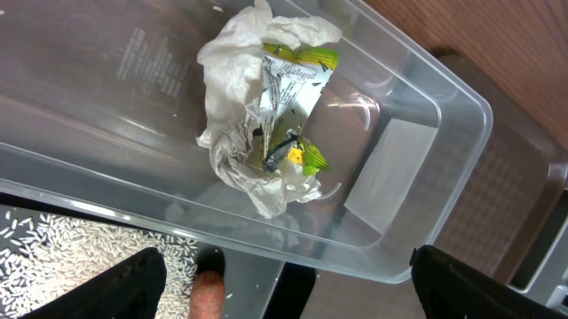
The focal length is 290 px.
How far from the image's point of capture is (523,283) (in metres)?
0.378

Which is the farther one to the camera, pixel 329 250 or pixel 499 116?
pixel 499 116

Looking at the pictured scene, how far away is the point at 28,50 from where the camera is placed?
6.74 inches

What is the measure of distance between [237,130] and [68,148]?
0.382 ft

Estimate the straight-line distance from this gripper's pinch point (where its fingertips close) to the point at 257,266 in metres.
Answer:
0.182

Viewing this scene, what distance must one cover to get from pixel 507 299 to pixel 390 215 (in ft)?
0.537

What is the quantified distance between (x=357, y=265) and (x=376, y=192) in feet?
0.247

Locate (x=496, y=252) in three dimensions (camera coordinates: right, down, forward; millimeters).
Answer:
(283, 124, 384)

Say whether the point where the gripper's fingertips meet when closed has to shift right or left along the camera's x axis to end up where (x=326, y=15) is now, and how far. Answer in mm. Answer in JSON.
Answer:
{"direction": "right", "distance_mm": 22}

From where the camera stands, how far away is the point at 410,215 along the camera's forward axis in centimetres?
20.7

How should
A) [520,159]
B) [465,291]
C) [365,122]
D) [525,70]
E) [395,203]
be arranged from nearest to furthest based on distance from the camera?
[465,291] → [395,203] → [365,122] → [525,70] → [520,159]

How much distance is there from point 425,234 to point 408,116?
9.5 centimetres

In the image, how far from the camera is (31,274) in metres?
0.201

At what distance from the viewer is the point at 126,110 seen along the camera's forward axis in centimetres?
19.7

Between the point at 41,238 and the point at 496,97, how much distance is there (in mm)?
431

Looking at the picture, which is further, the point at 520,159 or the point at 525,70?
the point at 520,159

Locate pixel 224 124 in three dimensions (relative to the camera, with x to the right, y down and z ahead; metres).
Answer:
(-0.040, -0.023, 0.188)

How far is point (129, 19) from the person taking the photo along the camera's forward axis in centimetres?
18.3

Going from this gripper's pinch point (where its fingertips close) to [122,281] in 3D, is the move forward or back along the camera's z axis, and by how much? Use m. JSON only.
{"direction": "back", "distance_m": 0.023}

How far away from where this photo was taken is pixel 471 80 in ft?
0.952

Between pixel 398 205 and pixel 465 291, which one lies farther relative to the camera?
pixel 398 205

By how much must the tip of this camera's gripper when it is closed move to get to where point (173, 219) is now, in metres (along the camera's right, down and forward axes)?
(-0.052, -0.006, 0.039)

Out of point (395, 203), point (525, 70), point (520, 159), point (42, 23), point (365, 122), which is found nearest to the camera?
point (42, 23)

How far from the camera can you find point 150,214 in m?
0.127

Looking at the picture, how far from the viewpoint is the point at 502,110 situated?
1.042ft

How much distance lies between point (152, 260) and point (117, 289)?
0.055 ft

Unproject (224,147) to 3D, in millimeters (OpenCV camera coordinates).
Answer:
(-38, -8, 180)
